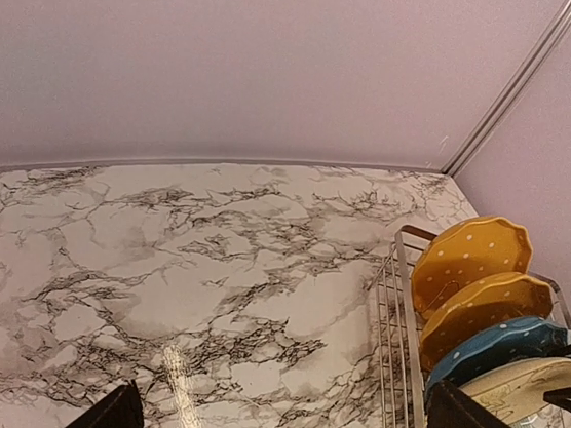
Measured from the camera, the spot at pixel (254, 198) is 52.9 cm away.
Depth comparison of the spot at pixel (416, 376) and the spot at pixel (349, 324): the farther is the spot at pixel (349, 324).
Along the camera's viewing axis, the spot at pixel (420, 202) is 69.4 cm out.
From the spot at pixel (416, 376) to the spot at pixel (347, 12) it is 47.2 cm.
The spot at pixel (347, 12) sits 44.0 cm from the camera.
